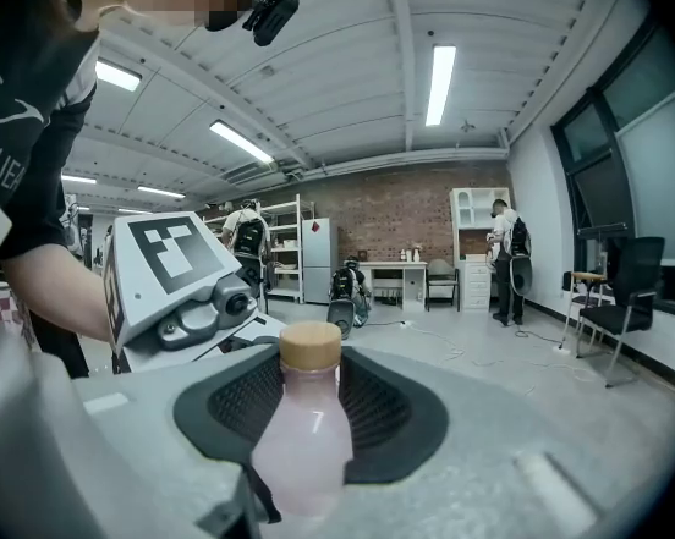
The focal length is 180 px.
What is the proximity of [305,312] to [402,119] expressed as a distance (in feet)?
10.770

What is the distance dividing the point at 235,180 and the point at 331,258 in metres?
2.747

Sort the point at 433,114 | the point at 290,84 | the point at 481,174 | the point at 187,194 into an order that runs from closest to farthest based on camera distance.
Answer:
1. the point at 290,84
2. the point at 433,114
3. the point at 481,174
4. the point at 187,194

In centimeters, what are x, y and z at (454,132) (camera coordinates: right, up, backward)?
(202.7, 222.0, -237.0)

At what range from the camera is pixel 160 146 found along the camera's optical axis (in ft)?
6.024

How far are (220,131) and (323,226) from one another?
207.5cm

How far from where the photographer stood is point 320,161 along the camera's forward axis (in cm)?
347.3

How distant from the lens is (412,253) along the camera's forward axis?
318.3 cm

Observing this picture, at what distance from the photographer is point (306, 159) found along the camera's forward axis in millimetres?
3148

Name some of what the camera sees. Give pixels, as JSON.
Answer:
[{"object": "bottle", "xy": [303, 450]}]

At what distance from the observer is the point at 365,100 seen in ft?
5.937

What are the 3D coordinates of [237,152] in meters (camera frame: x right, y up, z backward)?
(-1.785, 2.137, -2.662)

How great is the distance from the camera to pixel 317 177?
3.436 meters

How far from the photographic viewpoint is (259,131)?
220.5 centimetres

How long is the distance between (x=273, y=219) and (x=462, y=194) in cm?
370.9

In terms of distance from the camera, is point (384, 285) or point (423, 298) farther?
point (384, 285)

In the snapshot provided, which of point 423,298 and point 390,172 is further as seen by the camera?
point 390,172

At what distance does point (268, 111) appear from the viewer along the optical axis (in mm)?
1839
